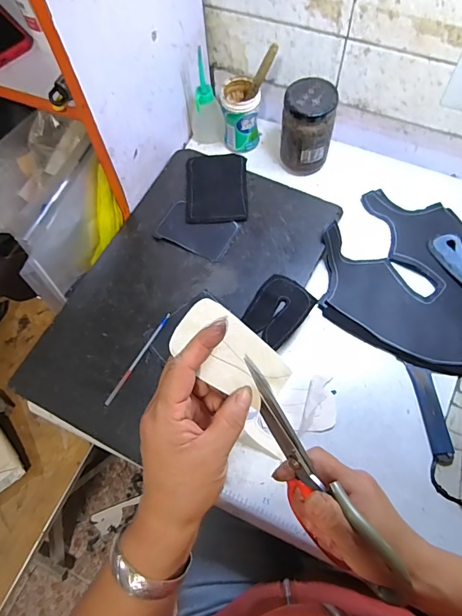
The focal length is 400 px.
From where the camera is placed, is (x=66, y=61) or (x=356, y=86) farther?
(x=356, y=86)

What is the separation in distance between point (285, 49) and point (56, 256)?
404mm

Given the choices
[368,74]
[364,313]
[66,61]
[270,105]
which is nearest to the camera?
[66,61]

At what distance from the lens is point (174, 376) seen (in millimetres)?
246

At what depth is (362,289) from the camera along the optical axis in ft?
1.66

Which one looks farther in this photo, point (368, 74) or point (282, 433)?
point (368, 74)

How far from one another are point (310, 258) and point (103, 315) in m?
0.27

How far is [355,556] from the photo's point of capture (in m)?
0.25

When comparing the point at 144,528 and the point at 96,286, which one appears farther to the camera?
the point at 96,286

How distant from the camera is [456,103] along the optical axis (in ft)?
1.72

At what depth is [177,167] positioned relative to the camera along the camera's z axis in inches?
23.18

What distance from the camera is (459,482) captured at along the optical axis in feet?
1.31

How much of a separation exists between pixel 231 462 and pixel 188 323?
0.23m

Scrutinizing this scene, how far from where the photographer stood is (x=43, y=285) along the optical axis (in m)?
0.50

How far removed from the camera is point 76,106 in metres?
0.44

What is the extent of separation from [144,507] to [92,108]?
390 millimetres

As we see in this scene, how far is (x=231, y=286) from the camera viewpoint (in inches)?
19.63

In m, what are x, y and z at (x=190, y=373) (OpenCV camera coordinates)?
(-0.026, 0.042, 0.249)

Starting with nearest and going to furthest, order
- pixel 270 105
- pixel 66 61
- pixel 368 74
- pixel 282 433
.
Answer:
pixel 282 433, pixel 66 61, pixel 368 74, pixel 270 105

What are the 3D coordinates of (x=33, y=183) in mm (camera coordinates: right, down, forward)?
(-266, -164, 565)

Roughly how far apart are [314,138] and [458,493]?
1.462 feet

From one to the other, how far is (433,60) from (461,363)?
35.0 centimetres

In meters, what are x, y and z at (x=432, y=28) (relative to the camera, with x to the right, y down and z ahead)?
(0.220, -0.300, 0.477)
